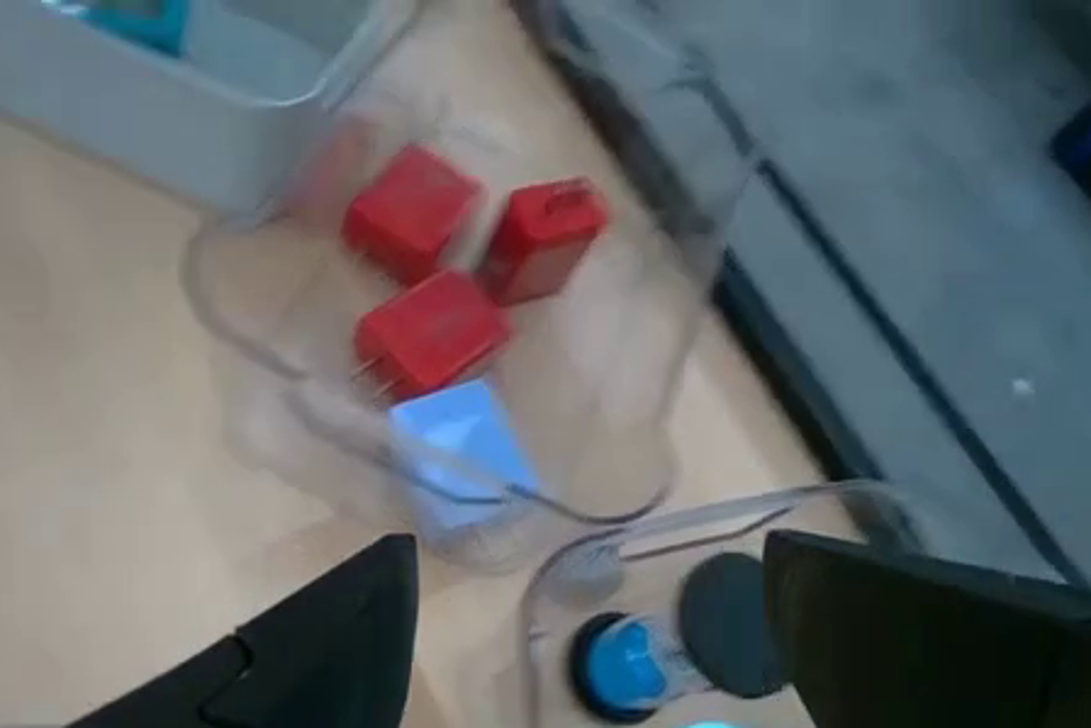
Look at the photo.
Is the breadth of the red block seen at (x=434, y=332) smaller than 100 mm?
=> Yes.
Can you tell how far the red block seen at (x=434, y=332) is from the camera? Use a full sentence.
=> The red block seen at (x=434, y=332) has a depth from the camera of 0.344 m.
